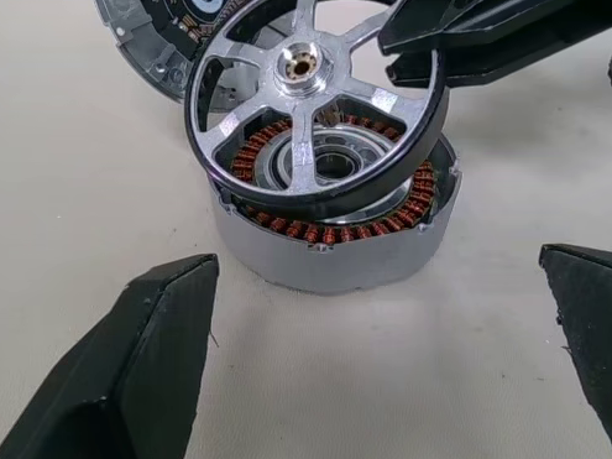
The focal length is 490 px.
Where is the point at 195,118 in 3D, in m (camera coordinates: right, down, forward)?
(-0.033, -0.033, 0.145)

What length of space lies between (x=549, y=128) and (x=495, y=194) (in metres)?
0.051

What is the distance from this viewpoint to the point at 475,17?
11.7 centimetres

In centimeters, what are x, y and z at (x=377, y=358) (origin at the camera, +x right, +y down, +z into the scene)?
(2.0, 3.6, 13.9)

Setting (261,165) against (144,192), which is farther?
(144,192)

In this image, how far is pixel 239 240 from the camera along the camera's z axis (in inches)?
5.89

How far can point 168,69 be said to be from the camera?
0.166 meters

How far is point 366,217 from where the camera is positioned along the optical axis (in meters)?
0.140

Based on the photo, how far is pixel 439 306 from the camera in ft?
0.493

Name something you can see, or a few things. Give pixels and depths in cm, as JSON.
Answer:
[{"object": "spoked rotor", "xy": [314, 94], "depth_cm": 13.5}, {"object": "motor housing", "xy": [338, 234], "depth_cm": 13.8}]

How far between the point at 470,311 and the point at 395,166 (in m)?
0.056

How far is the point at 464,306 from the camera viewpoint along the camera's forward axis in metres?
0.151

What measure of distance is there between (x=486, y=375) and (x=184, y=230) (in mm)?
107

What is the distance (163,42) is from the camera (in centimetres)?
16.4

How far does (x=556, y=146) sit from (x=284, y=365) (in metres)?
0.146

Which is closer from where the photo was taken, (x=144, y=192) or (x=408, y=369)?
(x=408, y=369)

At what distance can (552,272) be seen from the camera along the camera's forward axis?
10.4 centimetres
